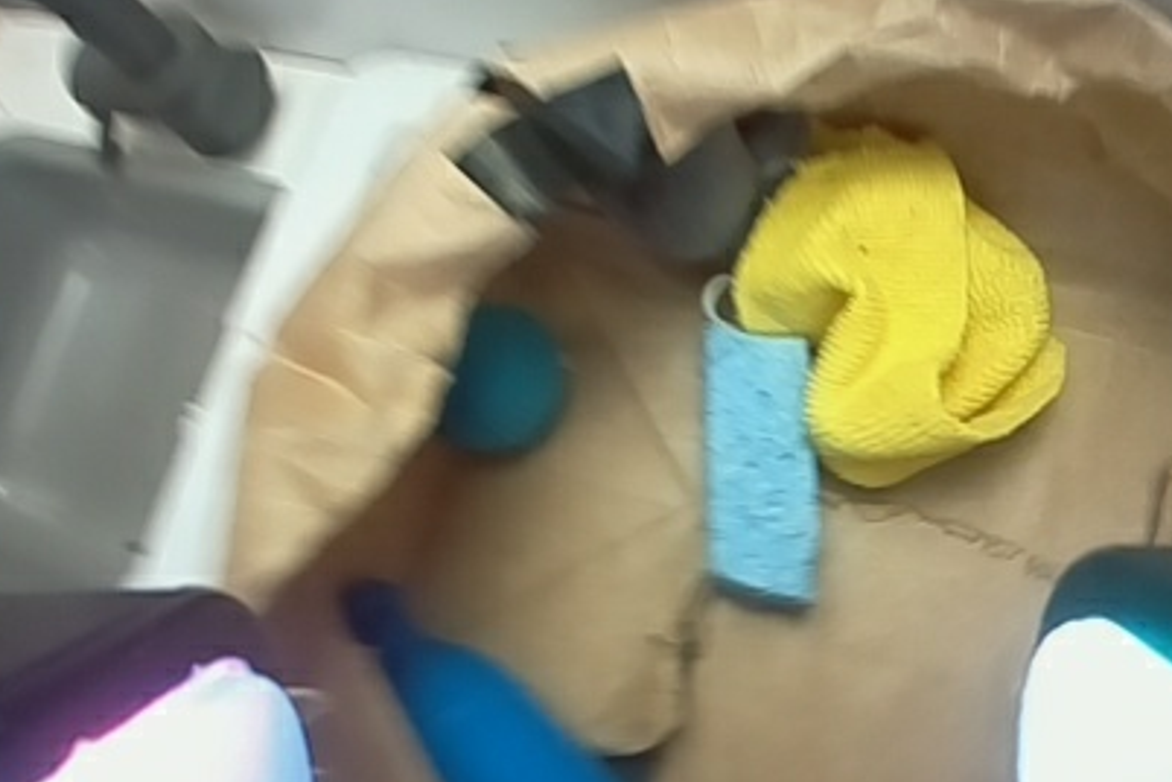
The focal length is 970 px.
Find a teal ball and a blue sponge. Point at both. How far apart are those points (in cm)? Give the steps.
Teal ball: pixel (505, 377), depth ≈ 25.5 cm
Blue sponge: pixel (765, 459), depth ≈ 23.7 cm
Difference in the image plane ≈ 6.8 cm
Depth difference = 25.5 − 23.7 = 1.8 cm
Total distance = √(difference in the image plane² + depth difference²) = √(6.8² + 1.8²) = 7.0 cm
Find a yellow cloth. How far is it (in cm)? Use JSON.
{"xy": [905, 299], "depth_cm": 23.1}
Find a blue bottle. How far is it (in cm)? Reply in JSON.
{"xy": [514, 777], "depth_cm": 21.0}
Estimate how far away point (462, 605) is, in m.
0.27
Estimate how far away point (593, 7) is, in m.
0.27
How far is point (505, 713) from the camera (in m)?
0.22
